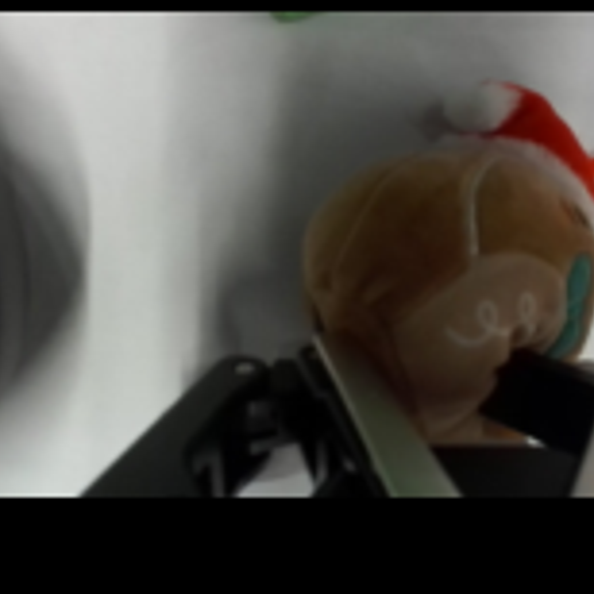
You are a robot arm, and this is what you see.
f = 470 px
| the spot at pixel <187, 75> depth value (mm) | 164 |
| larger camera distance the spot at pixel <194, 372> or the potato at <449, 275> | spot at pixel <194, 372> |
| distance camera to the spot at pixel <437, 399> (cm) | 11 |
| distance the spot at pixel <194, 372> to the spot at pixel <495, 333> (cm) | 12 |
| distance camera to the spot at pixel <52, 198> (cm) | 17 |
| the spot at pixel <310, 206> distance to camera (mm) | 176 |
